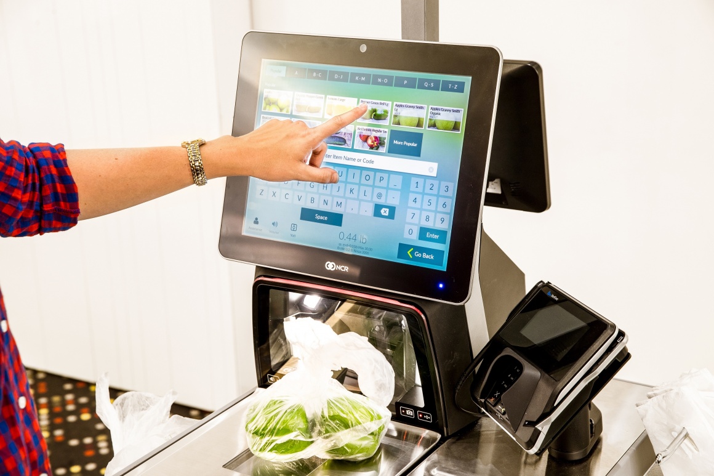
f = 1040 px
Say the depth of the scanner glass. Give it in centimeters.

133

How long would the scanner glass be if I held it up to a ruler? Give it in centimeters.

20

